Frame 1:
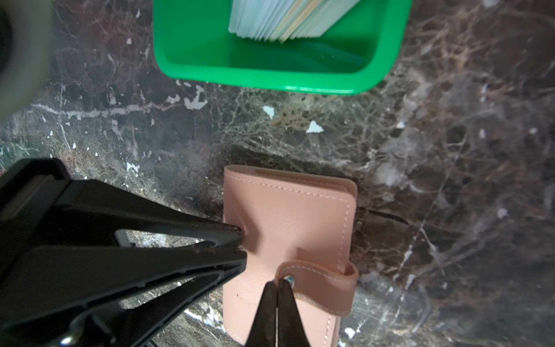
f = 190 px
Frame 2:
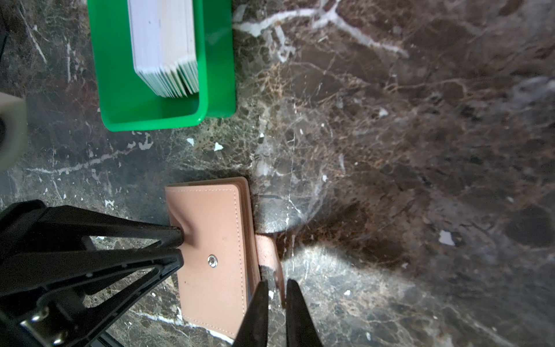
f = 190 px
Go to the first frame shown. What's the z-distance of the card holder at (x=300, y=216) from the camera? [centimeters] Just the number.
9.6
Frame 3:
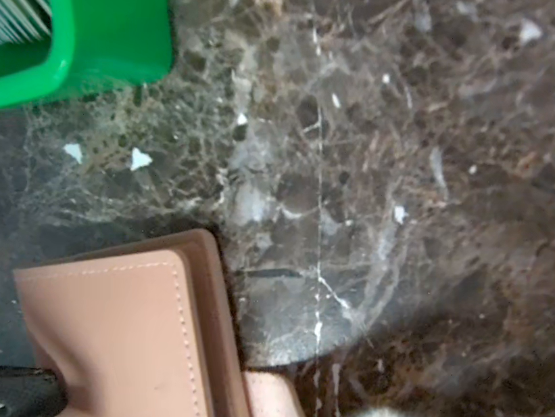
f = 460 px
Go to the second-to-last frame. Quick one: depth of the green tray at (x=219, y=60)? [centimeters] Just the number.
11.6
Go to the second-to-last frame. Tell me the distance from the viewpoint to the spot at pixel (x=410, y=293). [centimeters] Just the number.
10.9
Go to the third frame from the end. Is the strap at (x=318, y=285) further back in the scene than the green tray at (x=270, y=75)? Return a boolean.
True
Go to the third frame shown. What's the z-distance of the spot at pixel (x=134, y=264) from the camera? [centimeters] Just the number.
13.1
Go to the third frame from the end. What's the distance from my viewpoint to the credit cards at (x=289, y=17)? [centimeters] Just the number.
7.6
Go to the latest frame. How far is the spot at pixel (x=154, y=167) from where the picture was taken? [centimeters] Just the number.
14.7
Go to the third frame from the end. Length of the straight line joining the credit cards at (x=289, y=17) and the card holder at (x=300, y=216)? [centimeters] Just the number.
7.9
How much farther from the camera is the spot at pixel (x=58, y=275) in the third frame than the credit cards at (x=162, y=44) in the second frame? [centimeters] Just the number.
4.5
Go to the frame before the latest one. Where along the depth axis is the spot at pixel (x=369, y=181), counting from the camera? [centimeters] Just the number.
11.0
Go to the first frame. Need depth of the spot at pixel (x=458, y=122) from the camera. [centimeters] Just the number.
7.8
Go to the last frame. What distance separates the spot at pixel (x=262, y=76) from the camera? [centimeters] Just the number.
12.6
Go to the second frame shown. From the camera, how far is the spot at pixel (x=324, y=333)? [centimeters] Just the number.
13.3
